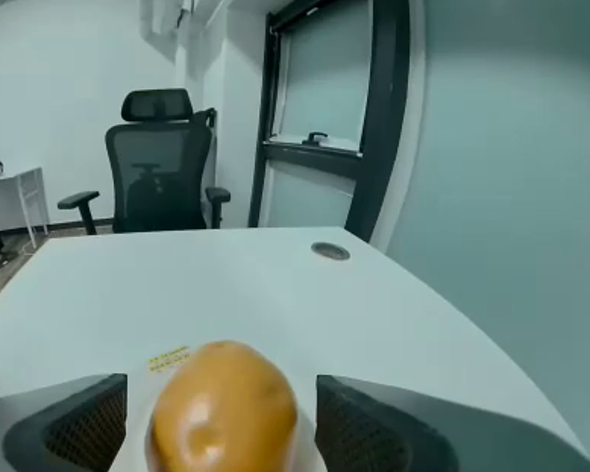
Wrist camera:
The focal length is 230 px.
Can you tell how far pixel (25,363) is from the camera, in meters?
0.09

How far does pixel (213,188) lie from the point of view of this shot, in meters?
0.88

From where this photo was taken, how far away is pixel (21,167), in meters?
1.21

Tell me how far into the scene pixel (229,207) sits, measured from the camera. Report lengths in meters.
1.65

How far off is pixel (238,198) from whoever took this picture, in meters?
1.65

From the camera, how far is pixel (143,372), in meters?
0.14

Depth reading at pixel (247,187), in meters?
1.65

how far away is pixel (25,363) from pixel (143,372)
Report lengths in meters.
0.12

